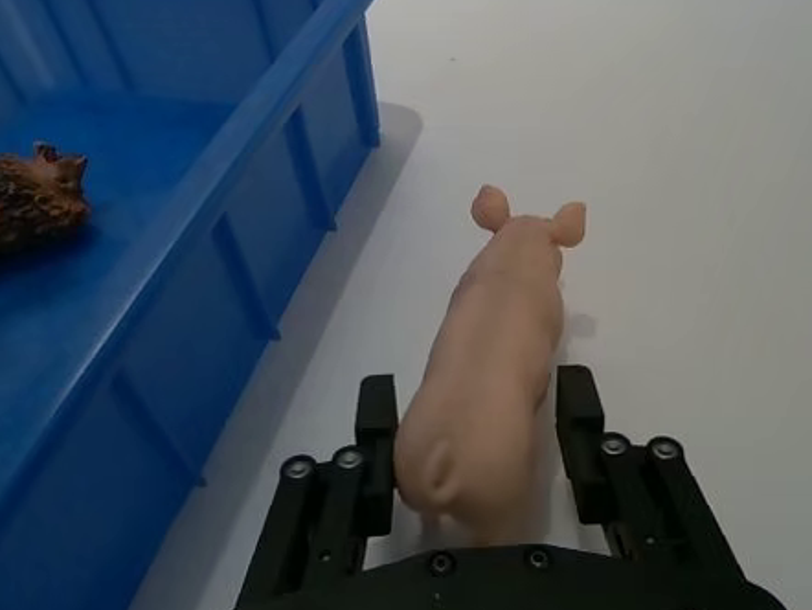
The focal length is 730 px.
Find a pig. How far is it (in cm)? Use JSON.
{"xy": [465, 445], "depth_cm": 15.1}
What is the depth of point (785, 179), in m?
0.27
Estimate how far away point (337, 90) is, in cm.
24.3
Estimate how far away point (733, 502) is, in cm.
17.9
